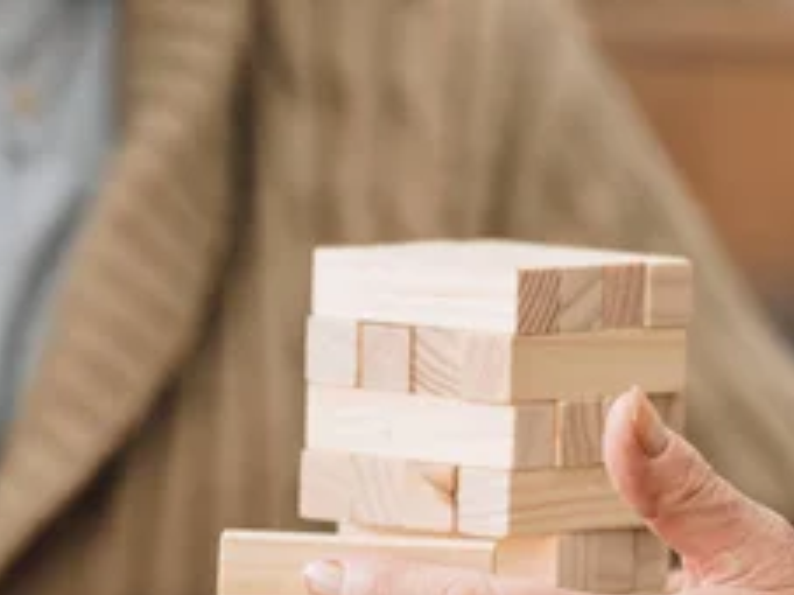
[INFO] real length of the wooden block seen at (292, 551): 8 centimetres.
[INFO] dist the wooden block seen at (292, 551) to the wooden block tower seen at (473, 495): 4 centimetres.
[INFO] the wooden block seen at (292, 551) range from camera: 116 centimetres.
